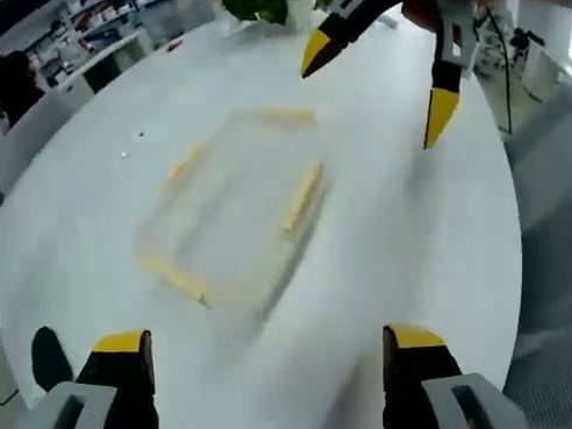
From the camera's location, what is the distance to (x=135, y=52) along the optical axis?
2.151 m

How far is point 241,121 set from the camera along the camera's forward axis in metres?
0.342

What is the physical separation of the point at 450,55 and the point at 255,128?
26.3cm

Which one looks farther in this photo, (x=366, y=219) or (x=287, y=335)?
(x=366, y=219)

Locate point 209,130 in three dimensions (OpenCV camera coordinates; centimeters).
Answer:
(-11.2, -12.5, 34.0)

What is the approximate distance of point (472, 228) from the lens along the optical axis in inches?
8.11

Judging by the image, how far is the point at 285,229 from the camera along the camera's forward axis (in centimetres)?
15.3

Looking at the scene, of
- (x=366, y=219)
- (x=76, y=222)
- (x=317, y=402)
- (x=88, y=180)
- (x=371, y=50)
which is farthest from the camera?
(x=371, y=50)

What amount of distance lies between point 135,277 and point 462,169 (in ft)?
1.313

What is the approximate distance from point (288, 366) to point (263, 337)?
3.2cm

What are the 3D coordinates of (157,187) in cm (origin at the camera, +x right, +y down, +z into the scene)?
(-16.6, -3.5, 28.9)

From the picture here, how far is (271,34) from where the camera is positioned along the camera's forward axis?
0.613 m

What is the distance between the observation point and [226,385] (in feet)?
0.519

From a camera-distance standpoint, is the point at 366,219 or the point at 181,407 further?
the point at 366,219

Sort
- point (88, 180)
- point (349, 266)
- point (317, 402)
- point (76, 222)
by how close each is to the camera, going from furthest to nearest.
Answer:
point (88, 180) → point (76, 222) → point (349, 266) → point (317, 402)

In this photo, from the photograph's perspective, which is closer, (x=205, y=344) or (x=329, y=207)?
(x=205, y=344)

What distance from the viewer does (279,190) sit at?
260mm

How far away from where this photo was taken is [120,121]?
1.430ft

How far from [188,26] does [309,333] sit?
1.758 metres

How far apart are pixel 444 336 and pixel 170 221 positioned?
29.7cm

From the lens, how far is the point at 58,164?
15.98 inches

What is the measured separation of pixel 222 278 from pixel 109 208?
0.212 metres

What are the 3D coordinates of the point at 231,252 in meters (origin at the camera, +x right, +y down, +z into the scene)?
(-0.050, 0.036, 0.225)
